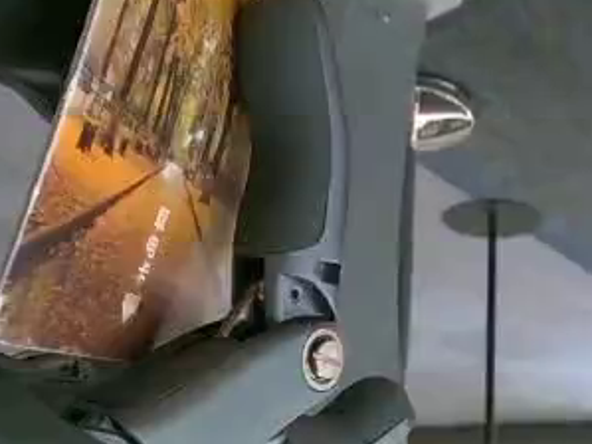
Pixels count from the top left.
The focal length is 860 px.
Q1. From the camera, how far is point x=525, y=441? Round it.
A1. It's 5.19 m away.

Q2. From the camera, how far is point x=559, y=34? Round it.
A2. It's 1.67 m away.

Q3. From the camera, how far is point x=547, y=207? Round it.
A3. It's 2.42 m away.

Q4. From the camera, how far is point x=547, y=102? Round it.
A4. It's 1.91 m away.

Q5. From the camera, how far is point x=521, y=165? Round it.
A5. It's 2.21 m away.

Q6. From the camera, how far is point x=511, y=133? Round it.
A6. It's 2.05 m away.

